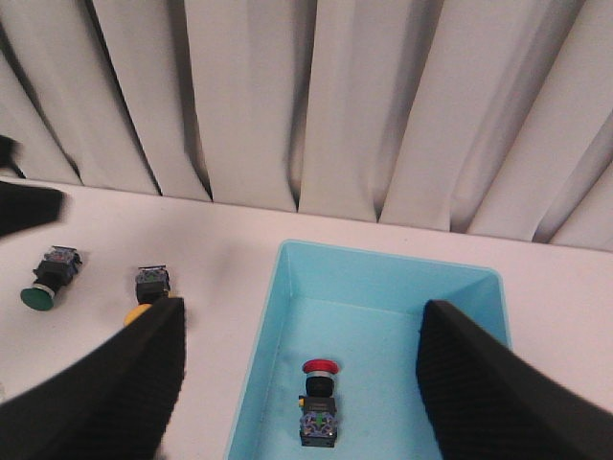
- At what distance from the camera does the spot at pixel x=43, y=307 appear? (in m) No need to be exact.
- 0.57 m
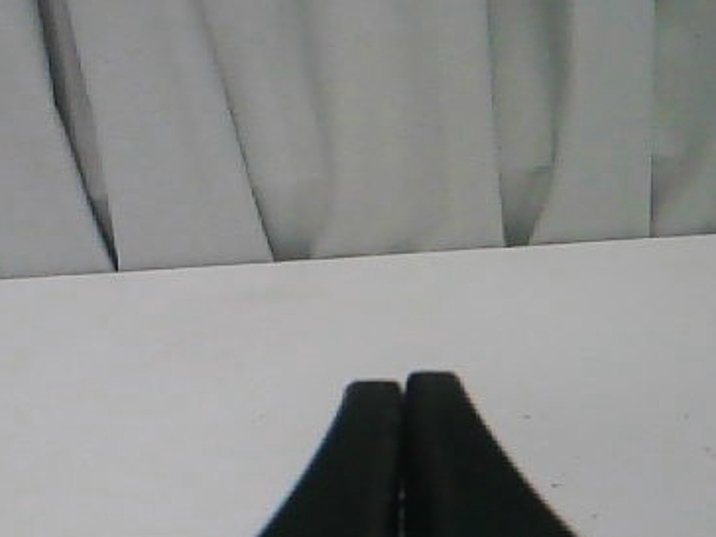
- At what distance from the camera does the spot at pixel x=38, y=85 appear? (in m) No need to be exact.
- 0.67 m
